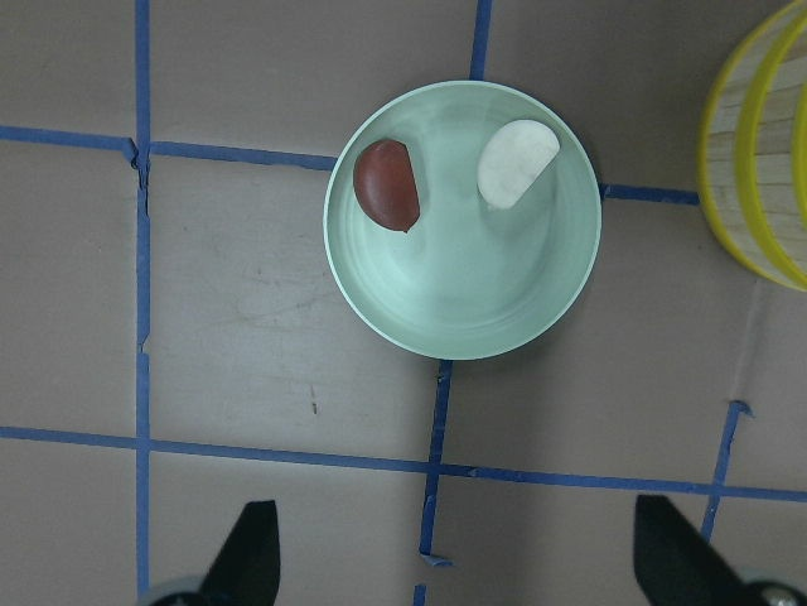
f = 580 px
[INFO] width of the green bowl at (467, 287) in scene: 0.199 metres
